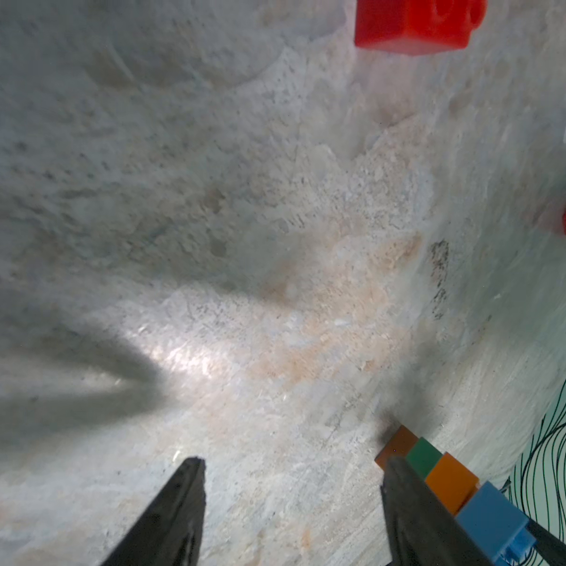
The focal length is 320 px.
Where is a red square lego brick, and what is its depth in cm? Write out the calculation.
Position in the image: (398, 26)
Endpoints: (356, 27), (477, 27)
Size in the image = 477 - 356 = 121 px
Real size ≈ 3.5 cm
Distance = focal length * real size / size in the image = 320 * 3.5 / 121 = 9.3 cm
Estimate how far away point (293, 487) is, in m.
0.172
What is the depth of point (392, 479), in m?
0.086
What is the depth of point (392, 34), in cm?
8.8
